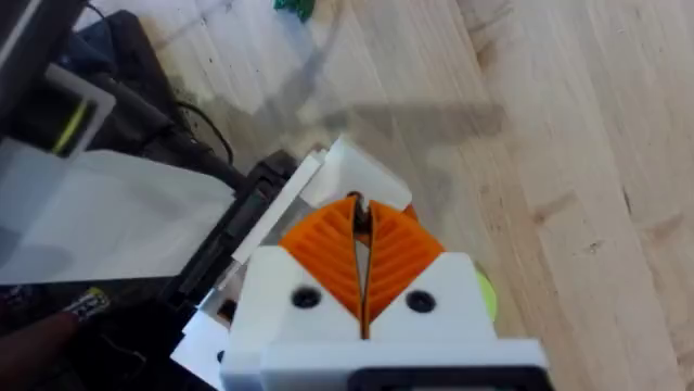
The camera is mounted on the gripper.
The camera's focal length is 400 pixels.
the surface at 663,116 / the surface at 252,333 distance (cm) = 43.9
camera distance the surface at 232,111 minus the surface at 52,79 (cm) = 29.1
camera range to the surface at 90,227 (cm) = 15.6
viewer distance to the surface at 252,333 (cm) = 10.4
